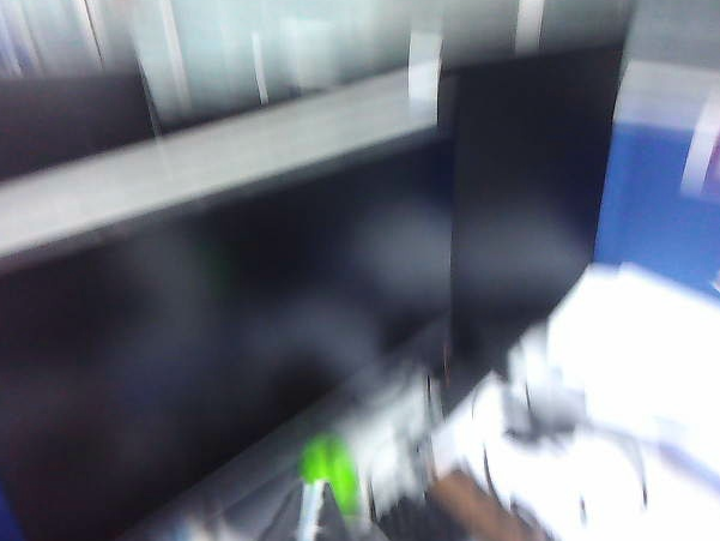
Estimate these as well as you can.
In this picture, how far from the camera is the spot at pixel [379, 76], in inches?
40.0 in
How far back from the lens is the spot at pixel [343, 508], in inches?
29.0 in
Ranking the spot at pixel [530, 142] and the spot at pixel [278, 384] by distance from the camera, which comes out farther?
The spot at pixel [530, 142]
